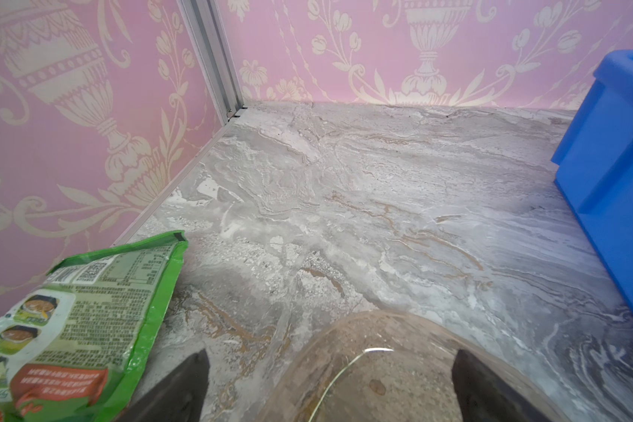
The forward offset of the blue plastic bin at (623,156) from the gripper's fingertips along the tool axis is 9.4 cm.
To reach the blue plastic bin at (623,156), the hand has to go right.
